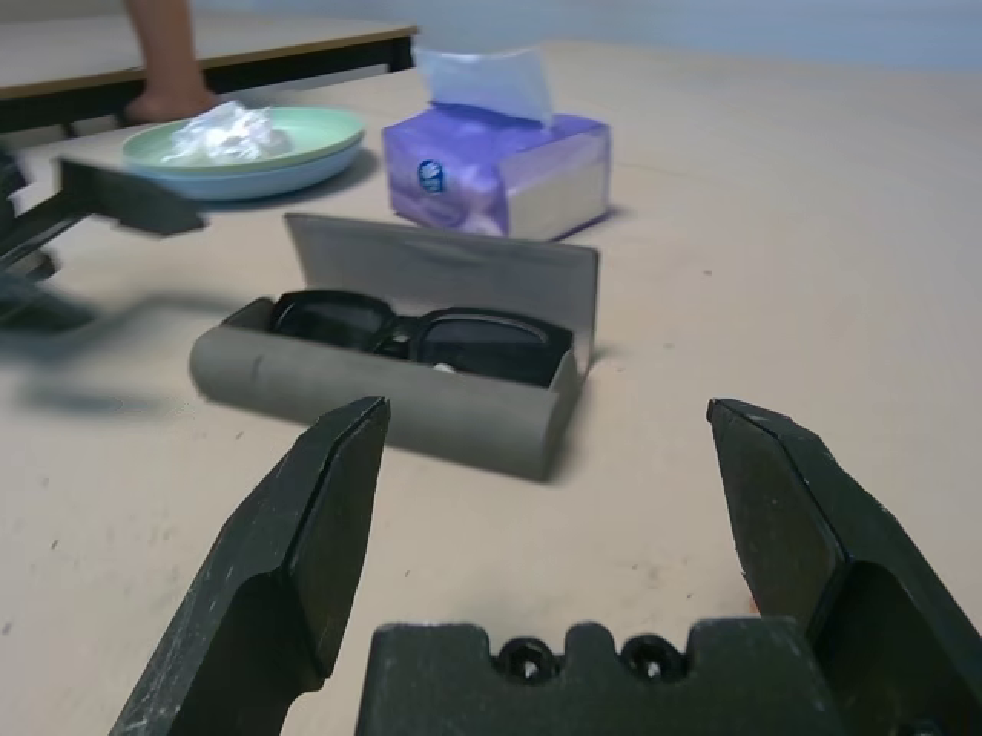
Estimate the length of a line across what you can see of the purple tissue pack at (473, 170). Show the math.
Actual span ≈ 14.6 cm
Endpoints: (386, 163), (608, 182)
Span in pixels = √((608 − 386)² + (182 − 163)²) = 223 px
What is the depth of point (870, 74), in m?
0.85
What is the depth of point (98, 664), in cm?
15.7
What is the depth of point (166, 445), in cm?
22.8
